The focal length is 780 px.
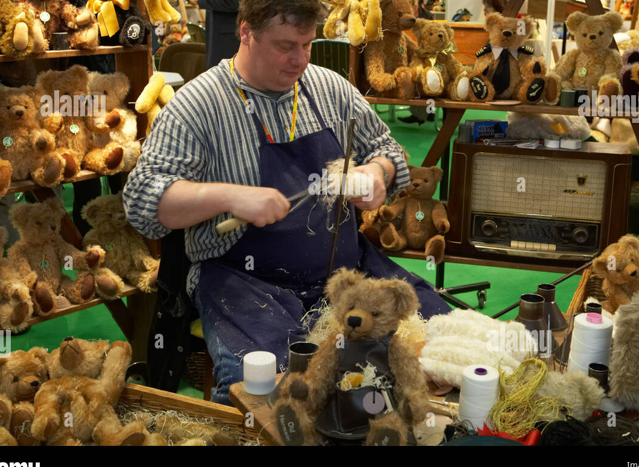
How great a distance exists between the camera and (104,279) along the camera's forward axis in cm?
284

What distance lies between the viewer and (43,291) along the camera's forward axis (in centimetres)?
274

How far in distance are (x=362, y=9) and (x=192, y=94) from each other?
112 centimetres

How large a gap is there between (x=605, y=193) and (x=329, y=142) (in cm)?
126

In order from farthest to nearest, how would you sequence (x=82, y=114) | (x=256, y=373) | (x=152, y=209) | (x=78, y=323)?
1. (x=78, y=323)
2. (x=82, y=114)
3. (x=152, y=209)
4. (x=256, y=373)

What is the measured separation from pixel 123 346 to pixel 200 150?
0.56 metres

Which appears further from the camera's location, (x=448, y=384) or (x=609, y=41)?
(x=609, y=41)

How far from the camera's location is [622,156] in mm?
2881

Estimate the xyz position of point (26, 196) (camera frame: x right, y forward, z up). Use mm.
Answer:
(-1341, 3602, 169)

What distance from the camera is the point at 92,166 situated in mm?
2837

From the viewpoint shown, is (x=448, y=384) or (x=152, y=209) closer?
(x=448, y=384)

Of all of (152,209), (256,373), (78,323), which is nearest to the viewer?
(256,373)

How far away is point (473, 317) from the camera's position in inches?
75.5

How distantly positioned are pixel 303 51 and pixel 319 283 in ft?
2.13

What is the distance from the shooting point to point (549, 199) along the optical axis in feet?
9.91

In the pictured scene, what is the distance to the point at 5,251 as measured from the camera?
139 inches

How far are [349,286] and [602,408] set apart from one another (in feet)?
1.93

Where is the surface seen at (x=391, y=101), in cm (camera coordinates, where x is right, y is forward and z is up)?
(29, 317, 54)

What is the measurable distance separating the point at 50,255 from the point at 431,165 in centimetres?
157

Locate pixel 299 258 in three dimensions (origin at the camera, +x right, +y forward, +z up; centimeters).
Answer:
(-5, 215, -7)

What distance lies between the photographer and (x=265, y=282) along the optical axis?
2146 millimetres

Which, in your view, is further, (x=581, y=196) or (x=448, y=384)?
(x=581, y=196)

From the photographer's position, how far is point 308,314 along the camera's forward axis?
7.00 feet
